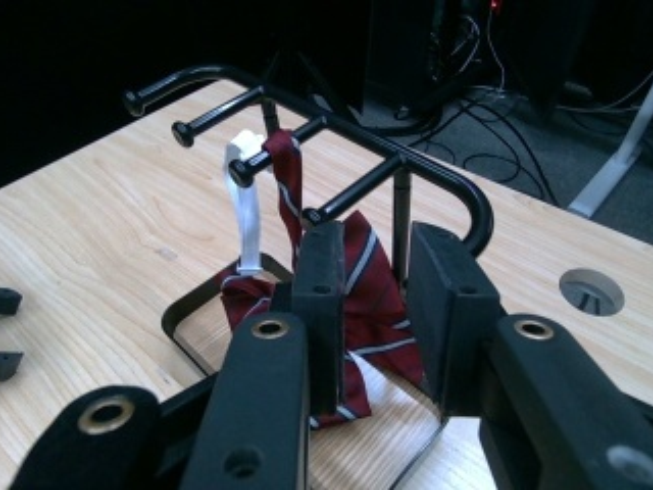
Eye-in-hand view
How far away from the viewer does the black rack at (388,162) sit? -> about 17.5 centimeters
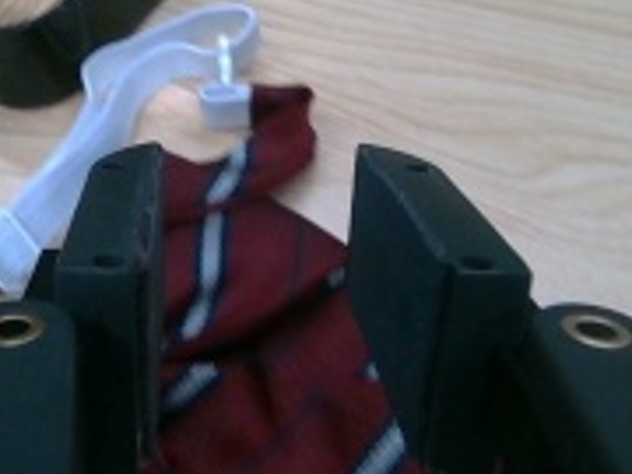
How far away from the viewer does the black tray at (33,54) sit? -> about 17.5 centimeters
